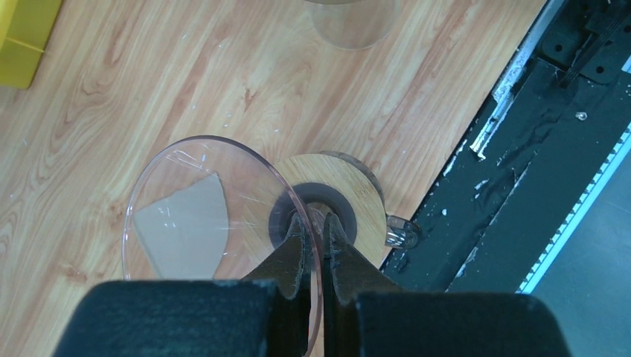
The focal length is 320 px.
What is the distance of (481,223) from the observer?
305 mm

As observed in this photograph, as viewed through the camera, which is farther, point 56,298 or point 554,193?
point 56,298

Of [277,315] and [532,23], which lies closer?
[277,315]

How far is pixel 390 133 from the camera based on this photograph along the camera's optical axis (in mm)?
316

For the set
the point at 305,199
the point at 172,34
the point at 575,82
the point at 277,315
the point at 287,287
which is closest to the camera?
the point at 277,315

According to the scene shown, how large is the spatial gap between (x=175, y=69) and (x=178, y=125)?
0.193ft

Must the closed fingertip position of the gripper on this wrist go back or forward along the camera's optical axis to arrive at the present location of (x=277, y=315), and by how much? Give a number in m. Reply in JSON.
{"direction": "back", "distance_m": 0.116}

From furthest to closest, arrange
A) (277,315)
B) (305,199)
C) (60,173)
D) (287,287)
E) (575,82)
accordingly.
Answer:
(60,173)
(575,82)
(305,199)
(287,287)
(277,315)

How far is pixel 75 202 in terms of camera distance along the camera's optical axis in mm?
358

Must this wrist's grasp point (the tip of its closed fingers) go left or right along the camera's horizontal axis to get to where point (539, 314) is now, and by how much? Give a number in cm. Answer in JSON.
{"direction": "right", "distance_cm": 2.4}

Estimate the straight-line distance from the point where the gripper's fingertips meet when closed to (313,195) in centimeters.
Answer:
6.7

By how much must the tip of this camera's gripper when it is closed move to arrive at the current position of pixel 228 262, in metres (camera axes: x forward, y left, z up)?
(0.034, 0.051, -0.029)

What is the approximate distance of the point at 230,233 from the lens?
7.19 inches

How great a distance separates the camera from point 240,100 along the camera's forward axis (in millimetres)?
332

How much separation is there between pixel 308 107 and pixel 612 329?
35.4cm

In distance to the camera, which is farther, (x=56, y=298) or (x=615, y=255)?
(x=56, y=298)

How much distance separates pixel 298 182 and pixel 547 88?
0.827 ft

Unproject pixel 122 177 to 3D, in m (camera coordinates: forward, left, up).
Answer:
(0.350, 0.218, 0.004)

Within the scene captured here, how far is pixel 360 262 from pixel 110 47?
0.388 meters

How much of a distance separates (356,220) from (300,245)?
0.114m

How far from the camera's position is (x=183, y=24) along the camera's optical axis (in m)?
0.335

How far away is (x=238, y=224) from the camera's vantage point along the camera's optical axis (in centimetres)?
18.2

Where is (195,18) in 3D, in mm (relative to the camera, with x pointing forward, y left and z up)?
(333, 132, 171)

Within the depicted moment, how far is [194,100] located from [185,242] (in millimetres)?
202

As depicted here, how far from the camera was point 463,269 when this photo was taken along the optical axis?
30.8cm

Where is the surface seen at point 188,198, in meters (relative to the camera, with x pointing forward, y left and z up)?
(0.184, 0.076, -0.010)

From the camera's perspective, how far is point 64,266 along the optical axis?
363mm
